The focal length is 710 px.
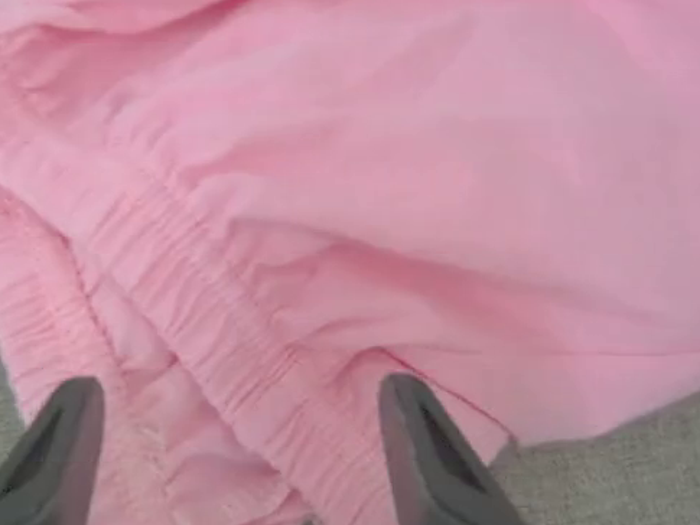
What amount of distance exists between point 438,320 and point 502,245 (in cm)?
1.9

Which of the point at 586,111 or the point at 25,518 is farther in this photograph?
the point at 586,111

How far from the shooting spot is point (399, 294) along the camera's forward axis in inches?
5.56

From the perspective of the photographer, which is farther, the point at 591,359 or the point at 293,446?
the point at 591,359

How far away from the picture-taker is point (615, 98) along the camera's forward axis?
0.578ft

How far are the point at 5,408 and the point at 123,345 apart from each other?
3.3 cm

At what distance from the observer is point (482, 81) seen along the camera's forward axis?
6.29 inches

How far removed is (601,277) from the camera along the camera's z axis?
155 mm

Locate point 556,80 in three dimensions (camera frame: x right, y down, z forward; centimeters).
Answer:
(4.7, -4.2, 16.9)

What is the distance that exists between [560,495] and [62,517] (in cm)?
12.3

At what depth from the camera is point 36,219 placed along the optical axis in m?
0.132

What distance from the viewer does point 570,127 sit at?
0.162 m

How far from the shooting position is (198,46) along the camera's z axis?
6.10 inches

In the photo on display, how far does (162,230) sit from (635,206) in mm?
104

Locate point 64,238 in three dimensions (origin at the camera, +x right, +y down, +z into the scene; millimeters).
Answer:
(-54, -5, 132)

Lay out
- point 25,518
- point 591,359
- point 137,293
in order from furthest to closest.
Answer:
1. point 591,359
2. point 137,293
3. point 25,518

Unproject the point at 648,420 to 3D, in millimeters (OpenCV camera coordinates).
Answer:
(72, 38, 178)

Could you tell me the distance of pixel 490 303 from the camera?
0.149 metres

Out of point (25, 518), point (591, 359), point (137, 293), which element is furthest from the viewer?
point (591, 359)

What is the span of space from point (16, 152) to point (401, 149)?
7.5 centimetres

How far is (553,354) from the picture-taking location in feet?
0.512

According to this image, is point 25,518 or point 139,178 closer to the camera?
point 25,518

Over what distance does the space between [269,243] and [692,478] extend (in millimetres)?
123
